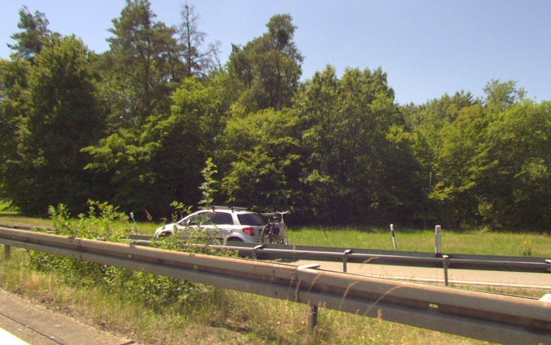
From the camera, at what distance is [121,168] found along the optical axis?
1376 inches

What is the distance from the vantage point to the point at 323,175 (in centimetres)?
3243

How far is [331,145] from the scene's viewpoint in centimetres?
3581

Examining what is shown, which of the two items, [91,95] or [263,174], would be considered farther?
[91,95]

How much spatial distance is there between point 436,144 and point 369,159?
38.1 feet

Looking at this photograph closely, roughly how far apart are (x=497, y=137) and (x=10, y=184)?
1581 inches

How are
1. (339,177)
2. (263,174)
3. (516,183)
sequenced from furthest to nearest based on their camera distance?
(516,183) → (339,177) → (263,174)

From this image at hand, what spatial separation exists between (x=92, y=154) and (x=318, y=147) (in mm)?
18284

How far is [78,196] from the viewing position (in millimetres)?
36078

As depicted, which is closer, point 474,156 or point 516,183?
point 474,156

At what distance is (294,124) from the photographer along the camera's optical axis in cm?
3518

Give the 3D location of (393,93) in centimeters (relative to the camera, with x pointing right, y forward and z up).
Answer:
(1032, 3967, 660)

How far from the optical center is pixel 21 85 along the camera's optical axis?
137ft

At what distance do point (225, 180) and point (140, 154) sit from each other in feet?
21.6

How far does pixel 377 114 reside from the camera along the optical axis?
3755 cm

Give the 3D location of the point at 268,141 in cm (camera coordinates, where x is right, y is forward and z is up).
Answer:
(-50, 3652, 236)

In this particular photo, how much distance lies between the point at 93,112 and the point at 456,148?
1184 inches

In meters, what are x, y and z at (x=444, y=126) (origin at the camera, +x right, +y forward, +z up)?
(14.05, 37.65, 3.71)

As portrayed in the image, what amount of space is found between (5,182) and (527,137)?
44175 mm

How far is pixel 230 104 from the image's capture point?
4197cm

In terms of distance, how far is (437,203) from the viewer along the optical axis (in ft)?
107

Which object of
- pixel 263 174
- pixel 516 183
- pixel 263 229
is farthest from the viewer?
pixel 516 183

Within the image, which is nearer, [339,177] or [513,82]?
[339,177]
